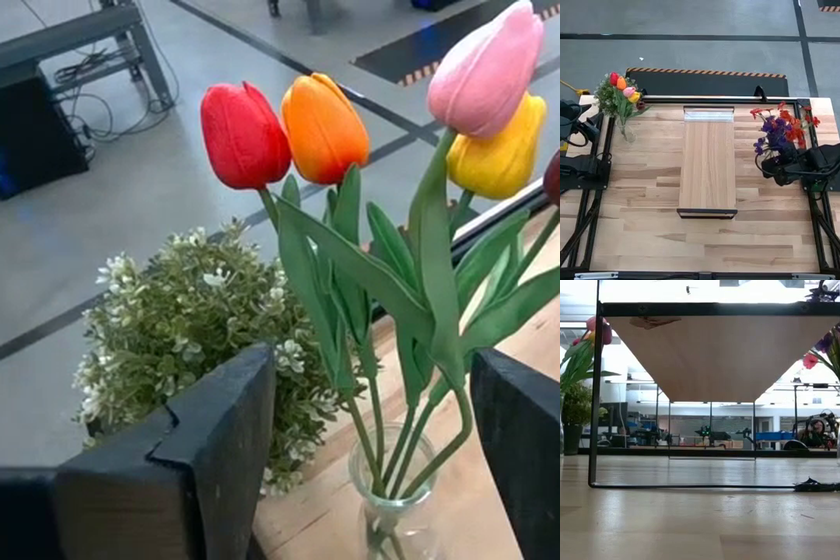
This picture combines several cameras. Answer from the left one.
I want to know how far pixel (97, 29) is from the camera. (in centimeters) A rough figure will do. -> ~257 centimeters
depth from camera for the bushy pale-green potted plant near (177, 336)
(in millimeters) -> ~264 millimeters
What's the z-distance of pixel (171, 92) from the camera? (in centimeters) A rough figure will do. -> ~308 centimeters
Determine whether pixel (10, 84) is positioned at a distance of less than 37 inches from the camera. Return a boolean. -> False
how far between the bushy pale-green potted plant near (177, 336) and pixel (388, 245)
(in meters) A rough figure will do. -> ~0.12 meters
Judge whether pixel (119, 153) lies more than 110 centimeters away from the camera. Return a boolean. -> True
